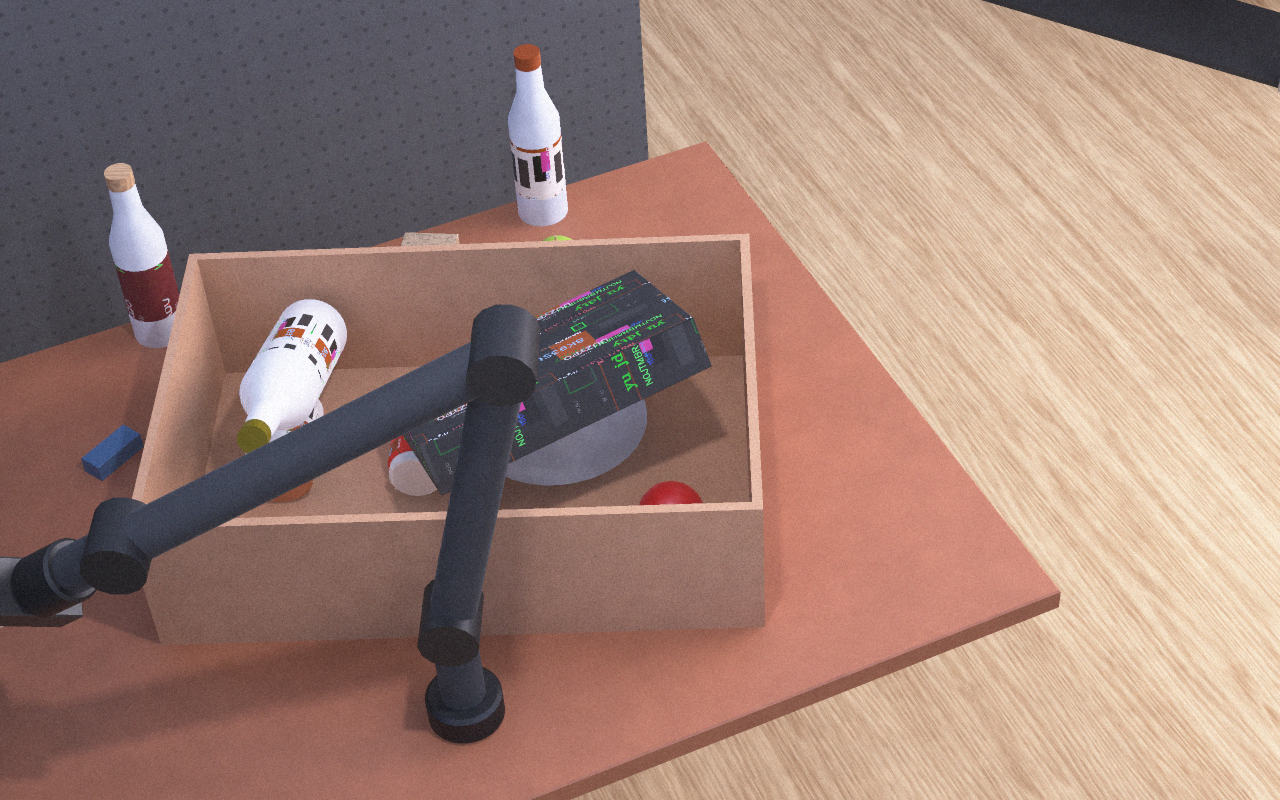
Euclidean the box at <112, 452>–the bottle at <290, 371>: 0.29 m.
the surface at <793, 288> range from camera: 2.51 m.
the surface at <544, 99>–the surface at <121, 302> distance: 0.65 m.
the surface at <687, 454>-to-surface at <121, 302> depth gap: 0.46 m.
the box at <112, 452> camera range: 2.34 m.
distance camera to the surface at <826, 609>: 2.16 m.
the bottle at <290, 371> distance to camera: 2.18 m.
